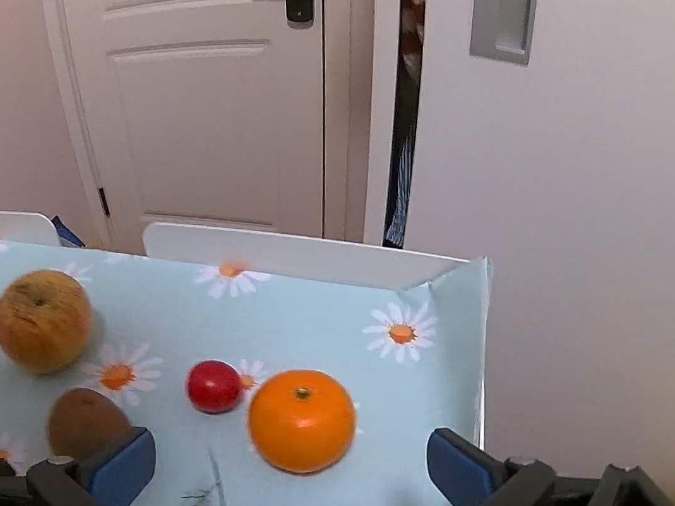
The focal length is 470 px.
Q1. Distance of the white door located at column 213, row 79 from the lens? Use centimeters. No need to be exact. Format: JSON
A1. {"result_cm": 112}

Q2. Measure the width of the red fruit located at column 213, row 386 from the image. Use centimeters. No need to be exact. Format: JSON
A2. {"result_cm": 3}

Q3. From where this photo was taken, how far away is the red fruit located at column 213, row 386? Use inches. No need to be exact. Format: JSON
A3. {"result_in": 11}

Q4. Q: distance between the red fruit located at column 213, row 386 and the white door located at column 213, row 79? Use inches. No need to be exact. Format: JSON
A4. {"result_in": 43}

